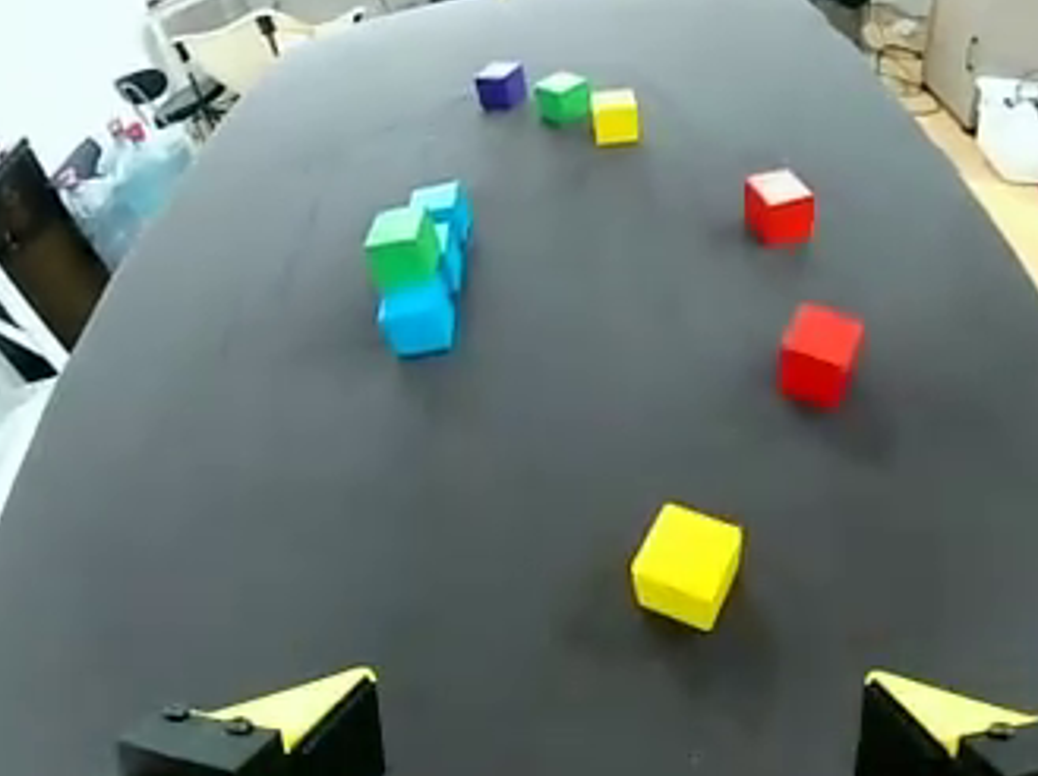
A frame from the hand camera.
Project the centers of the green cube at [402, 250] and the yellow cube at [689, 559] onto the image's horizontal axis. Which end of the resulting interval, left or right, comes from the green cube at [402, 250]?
left
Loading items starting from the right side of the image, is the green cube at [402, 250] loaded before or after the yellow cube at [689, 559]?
after
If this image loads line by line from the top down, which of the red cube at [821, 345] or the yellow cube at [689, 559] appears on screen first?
the red cube
